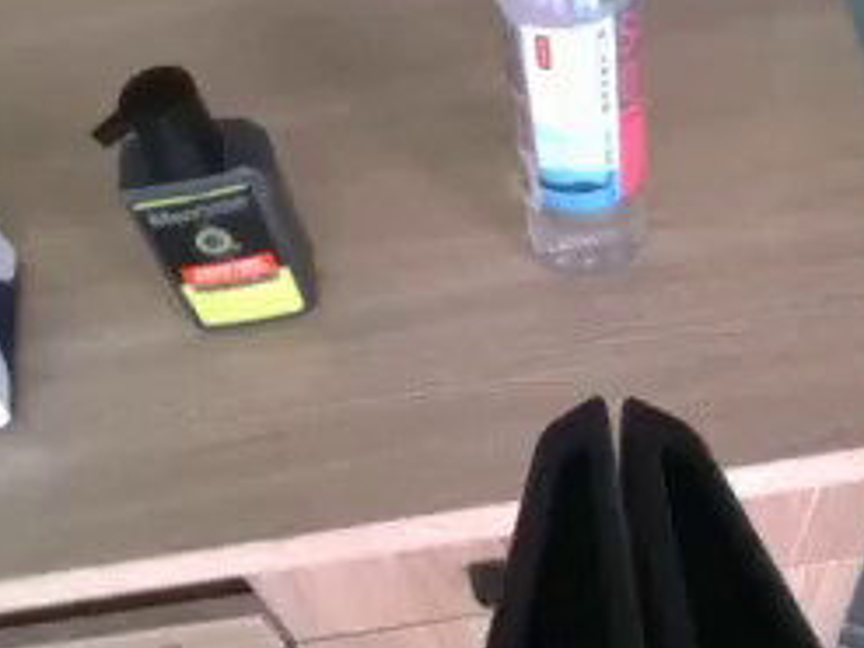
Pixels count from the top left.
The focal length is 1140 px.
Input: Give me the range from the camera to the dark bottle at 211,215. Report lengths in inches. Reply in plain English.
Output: The depth is 19.2 in.
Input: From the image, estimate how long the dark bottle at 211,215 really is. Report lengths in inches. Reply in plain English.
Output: It's about 5.1 in long.
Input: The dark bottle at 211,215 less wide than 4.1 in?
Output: Yes
